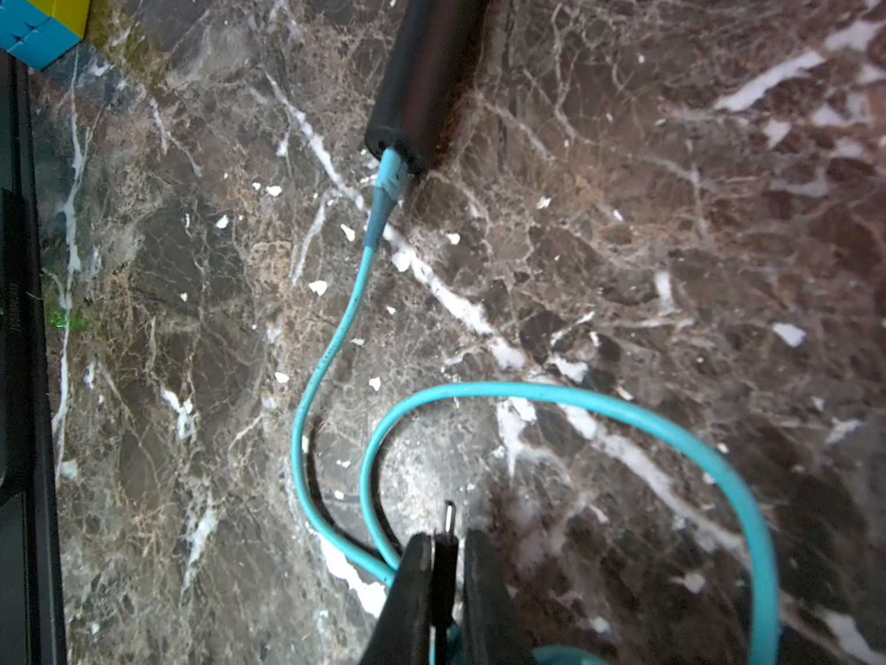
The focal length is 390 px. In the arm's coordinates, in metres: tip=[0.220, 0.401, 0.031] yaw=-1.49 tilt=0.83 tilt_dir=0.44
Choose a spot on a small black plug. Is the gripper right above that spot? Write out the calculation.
Small black plug: at (445, 563)
Where the gripper would land: (445, 550)
Gap right in the picture ≈ 0.002 m
Gap up in the picture ≈ -0.001 m
Picture right, in the arm's axes = (cos(yaw), sin(yaw)) = (cos(-1.49), sin(-1.49)) = (0.081, -0.997)
Picture up, in the arm's axes = (-sin(yaw), cos(yaw)) = (0.997, 0.081)
Move = gap right × picture right + gap up × picture up = 0.002 × (0.081, -0.997) + (-0.001) × (0.997, 0.081) = (-0.001, -0.002) m
New position = tip + move = (0.220, 0.401) + (-0.001, -0.002) = (0.219, 0.399) m
Length of the move = √((-0.001)² + (-0.002)²) = 0.002 m
Lined up (within 0.02 m)? 0.002 < 0.02, so yes
